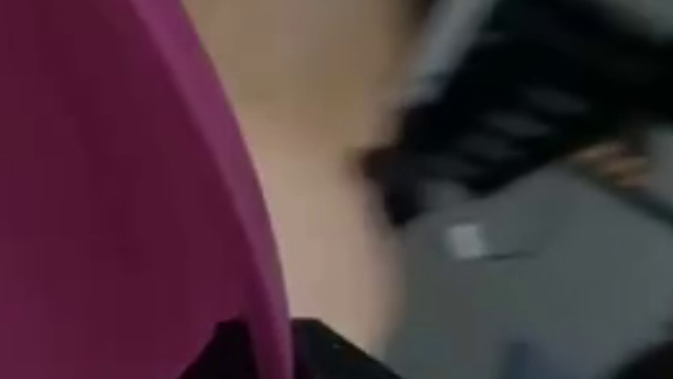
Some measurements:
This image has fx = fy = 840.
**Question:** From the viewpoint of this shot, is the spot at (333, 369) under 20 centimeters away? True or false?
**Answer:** True

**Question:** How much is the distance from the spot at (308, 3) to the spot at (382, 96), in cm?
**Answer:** 9

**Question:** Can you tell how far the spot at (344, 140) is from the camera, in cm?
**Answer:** 60

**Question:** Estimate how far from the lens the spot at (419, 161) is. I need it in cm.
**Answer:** 63

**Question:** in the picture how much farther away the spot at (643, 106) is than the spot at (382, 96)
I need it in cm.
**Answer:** 15

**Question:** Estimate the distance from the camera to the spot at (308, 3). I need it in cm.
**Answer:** 64

